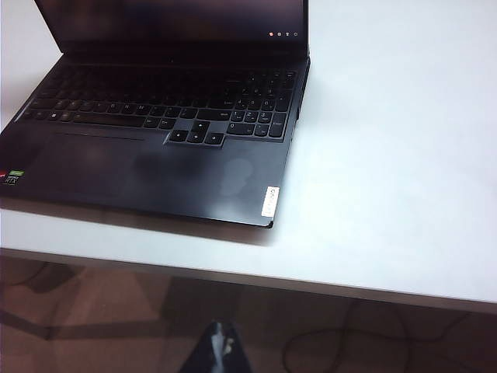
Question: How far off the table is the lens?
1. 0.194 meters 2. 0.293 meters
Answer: 2

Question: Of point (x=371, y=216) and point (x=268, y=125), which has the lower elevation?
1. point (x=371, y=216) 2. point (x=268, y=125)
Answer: 1

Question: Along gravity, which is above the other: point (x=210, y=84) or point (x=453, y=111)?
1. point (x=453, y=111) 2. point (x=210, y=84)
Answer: 2

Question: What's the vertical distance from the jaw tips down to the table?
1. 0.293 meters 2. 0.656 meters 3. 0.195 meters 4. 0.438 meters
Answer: 3

